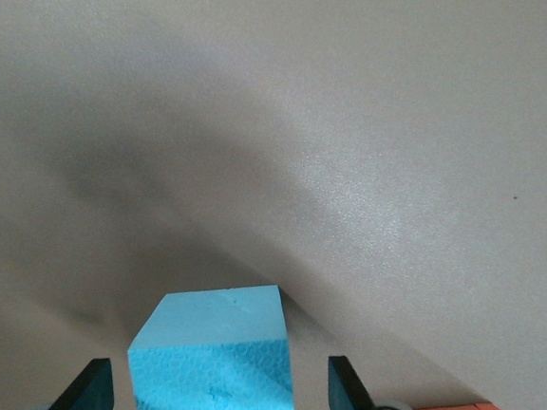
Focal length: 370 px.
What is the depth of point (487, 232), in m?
0.179
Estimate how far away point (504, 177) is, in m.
0.175
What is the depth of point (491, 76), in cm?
16.7
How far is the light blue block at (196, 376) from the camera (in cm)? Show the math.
True span ~ 5.7 cm
Edge pixels: (133, 382), (289, 369)
Span in pixels = sqrt((289 - 133)**2 + (382 - 369)**2) = 157 px
Depth = focal length * true span / span in pixels = 370 * 5.7 / 157 = 13.4 cm
